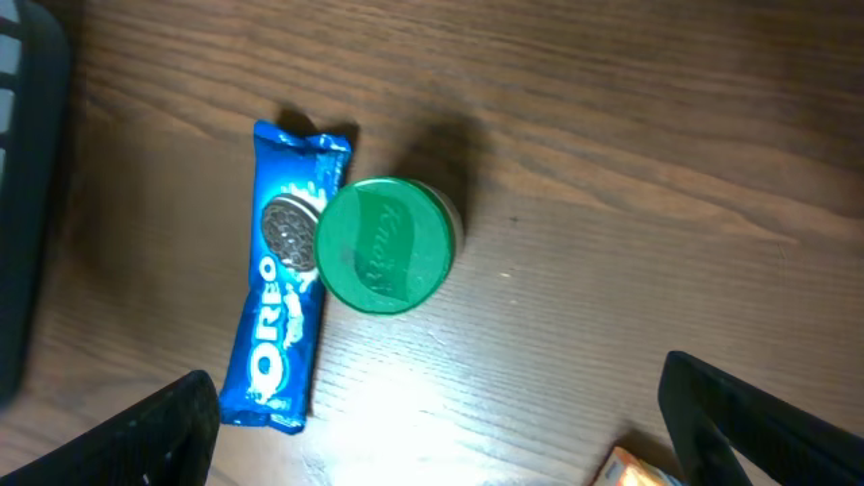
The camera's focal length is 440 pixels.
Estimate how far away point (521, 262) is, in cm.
27.7
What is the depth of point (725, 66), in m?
0.251
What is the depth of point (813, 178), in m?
0.250
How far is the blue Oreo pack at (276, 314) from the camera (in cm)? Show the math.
Real size ≈ 18.9 cm
Edges: (260, 425), (302, 138)
Size in pixels = √((302 - 260)² + (425 - 138)²) = 290 px
Depth = focal length × real size / size in pixels = 440 × 18.9 / 290 = 28.7 cm
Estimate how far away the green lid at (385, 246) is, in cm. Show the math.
Real size ≈ 6.5 cm
Edges: (315, 246), (454, 246)
Size in pixels = 454 - 315 = 139 px
Depth = focal length × real size / size in pixels = 440 × 6.5 / 139 = 20.6 cm
